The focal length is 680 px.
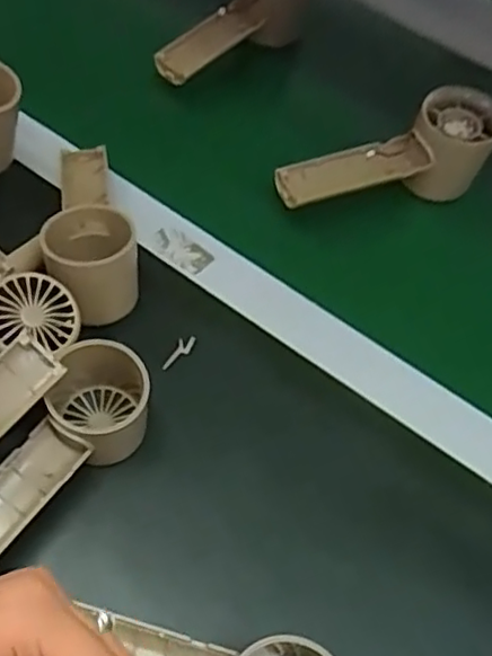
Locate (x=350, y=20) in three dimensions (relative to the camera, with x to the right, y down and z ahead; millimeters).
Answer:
(80, -246, 631)

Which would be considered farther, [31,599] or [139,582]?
[139,582]

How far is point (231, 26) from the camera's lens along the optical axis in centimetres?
59.7

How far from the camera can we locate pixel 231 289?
47.9cm

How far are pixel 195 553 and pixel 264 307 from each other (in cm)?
17.5

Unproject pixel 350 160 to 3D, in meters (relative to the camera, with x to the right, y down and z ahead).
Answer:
(0.070, -0.112, 0.522)

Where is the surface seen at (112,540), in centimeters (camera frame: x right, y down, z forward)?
(-7.9, 12.7, 38.1)

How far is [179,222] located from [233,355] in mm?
113

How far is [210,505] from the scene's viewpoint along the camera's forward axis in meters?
0.402

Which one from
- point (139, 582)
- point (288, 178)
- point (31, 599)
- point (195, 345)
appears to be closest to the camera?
point (31, 599)

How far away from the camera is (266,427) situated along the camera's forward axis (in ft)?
1.396

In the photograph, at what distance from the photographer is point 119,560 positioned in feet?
1.232

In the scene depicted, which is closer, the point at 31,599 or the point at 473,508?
the point at 31,599

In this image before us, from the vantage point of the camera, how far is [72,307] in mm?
386

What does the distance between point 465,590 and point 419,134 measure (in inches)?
12.50

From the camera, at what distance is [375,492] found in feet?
1.333

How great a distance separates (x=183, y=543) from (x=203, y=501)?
0.029 metres

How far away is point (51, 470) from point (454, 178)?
35.8cm

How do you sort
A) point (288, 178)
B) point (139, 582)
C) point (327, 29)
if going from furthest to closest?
point (327, 29) → point (288, 178) → point (139, 582)

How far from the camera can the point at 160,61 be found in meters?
0.562

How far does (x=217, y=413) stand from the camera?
0.425 metres

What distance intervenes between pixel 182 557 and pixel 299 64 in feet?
1.493

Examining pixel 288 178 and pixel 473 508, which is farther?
pixel 288 178
